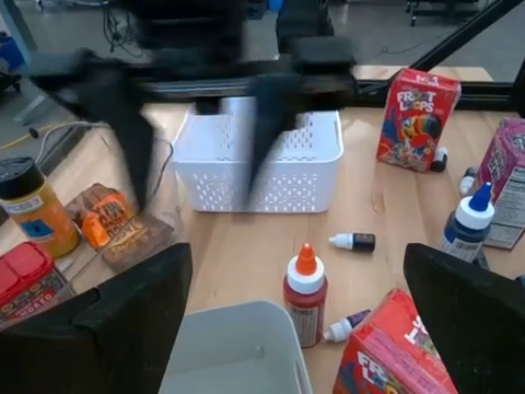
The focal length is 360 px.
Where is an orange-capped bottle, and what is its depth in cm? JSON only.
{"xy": [305, 284], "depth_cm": 25.5}
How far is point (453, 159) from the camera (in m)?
0.505
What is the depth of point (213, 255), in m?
0.396
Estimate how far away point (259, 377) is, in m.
0.297
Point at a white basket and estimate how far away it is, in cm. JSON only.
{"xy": [299, 174], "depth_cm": 38.3}
